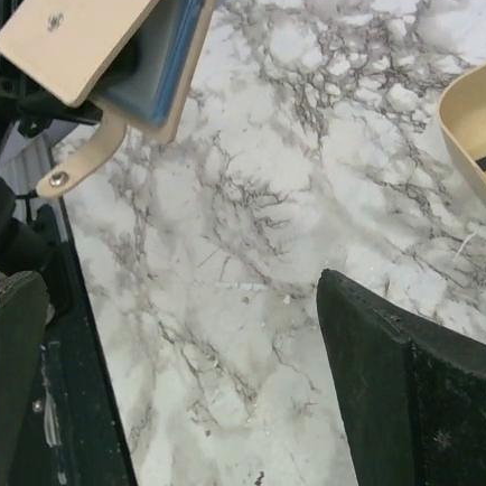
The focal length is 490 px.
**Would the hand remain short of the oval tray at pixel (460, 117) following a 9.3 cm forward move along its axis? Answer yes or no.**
yes

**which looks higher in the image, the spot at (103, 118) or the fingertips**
the spot at (103, 118)

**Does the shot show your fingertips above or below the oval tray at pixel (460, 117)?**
below

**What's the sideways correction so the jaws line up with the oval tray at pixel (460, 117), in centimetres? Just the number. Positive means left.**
-21.1

